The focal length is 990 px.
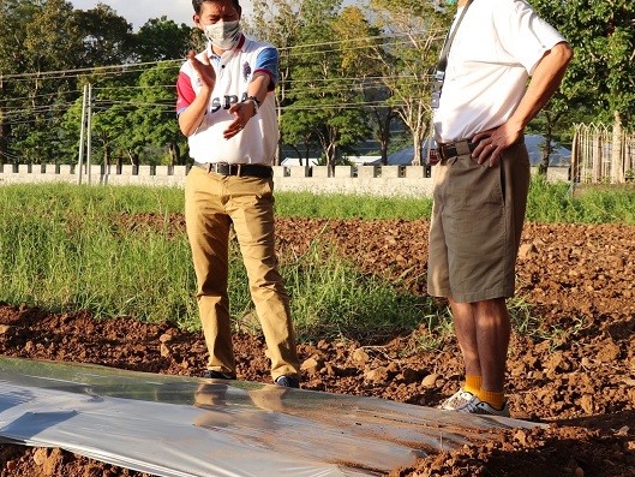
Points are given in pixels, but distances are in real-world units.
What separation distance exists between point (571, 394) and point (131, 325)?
102 inches

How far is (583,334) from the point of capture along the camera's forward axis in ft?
16.4

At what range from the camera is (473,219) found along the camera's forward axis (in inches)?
128

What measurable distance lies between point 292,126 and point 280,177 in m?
7.64

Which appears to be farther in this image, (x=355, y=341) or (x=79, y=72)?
(x=79, y=72)

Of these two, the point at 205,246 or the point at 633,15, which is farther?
the point at 633,15

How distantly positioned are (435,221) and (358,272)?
117 inches

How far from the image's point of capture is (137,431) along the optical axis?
282cm

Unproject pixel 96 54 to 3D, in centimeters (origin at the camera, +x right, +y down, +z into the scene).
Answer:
(-1065, -888, 4698)

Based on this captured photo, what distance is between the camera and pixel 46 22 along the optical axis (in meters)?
44.2

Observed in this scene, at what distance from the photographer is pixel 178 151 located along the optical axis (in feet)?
151

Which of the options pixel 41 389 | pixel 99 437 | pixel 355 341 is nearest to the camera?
pixel 99 437

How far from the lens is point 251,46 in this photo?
3.95 m

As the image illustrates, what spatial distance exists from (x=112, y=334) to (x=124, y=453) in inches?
104

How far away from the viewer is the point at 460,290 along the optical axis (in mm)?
3302

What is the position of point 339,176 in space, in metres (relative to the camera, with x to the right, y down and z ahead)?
(0.64, -1.91, 30.51)

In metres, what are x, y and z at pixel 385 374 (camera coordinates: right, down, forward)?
(0.28, 0.57, 4.23)

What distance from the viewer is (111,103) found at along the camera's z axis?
42.2 meters

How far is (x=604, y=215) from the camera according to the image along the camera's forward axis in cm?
1304

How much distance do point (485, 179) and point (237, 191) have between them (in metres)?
1.06

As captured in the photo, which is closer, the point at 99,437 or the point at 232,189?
the point at 99,437

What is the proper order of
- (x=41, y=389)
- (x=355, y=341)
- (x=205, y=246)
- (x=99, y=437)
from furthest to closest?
(x=355, y=341), (x=205, y=246), (x=41, y=389), (x=99, y=437)

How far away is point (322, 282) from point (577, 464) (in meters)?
3.04
